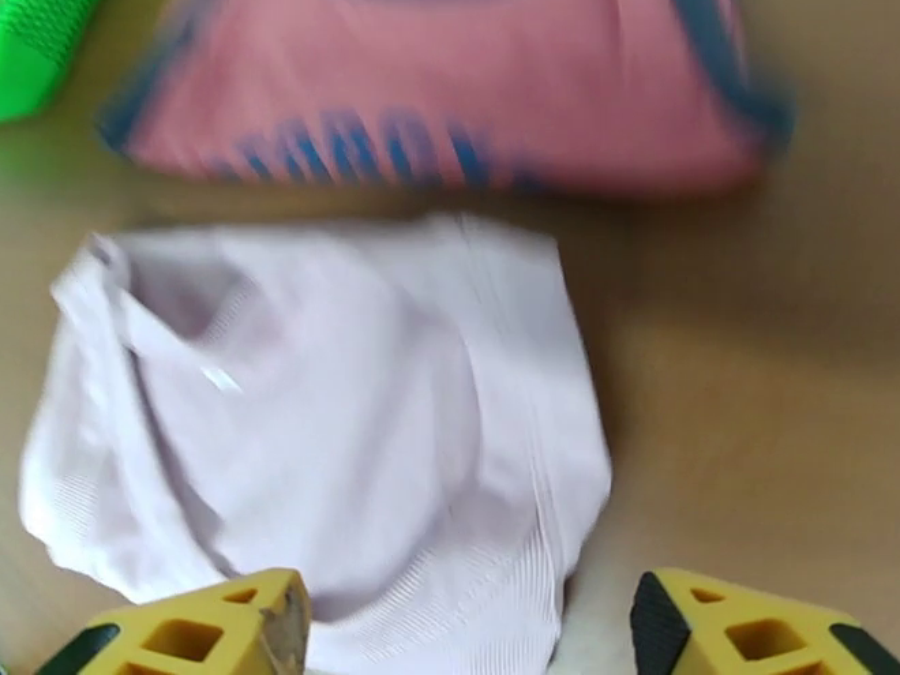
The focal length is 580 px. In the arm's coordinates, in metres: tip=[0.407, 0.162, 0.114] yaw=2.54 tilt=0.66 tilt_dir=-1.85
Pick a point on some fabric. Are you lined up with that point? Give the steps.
Fabric: pixel (359, 408)
Going straight down, the gripper lands at: (566, 485)
Error right in the image ≈ -0.077 m
Error up in the image ≈ 0.026 m
Image right, in the arm's axes = (cos(yaw), sin(yaw)) = (cos(2.54), sin(2.54)) = (-0.824, 0.566)
Image up, in the arm's axes = (-sin(yaw), cos(yaw)) = (-0.566, -0.824)
Move = error right × image right + error up × image up = -0.077 × (-0.824, 0.566) + 0.026 × (-0.566, -0.824) = (0.049, -0.065) m
Target = tip + move = (0.407, 0.162) + (0.049, -0.065) = (0.456, 0.097) m
Length of the move = √(0.049² + (-0.065)²) = 0.081 m
Lined up (within 0.02 m)? 0.081 ≥ 0.02, so no
